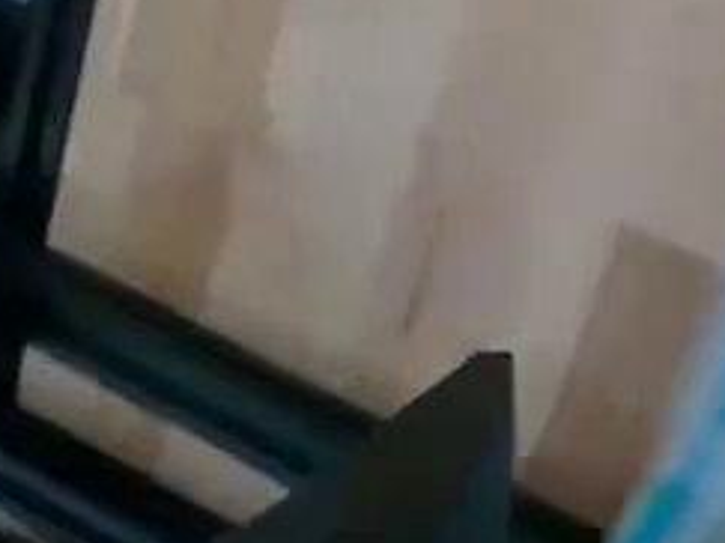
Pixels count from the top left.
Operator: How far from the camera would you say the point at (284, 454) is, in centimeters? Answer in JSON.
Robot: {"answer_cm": 25}
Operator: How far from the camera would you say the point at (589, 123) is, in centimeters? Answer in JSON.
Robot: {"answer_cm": 22}
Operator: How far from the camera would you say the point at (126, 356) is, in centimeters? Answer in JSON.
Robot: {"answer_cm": 27}
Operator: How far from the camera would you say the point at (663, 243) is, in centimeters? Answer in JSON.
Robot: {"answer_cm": 21}
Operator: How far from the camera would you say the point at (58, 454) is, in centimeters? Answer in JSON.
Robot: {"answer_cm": 28}
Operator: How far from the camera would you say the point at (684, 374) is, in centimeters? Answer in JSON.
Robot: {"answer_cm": 22}
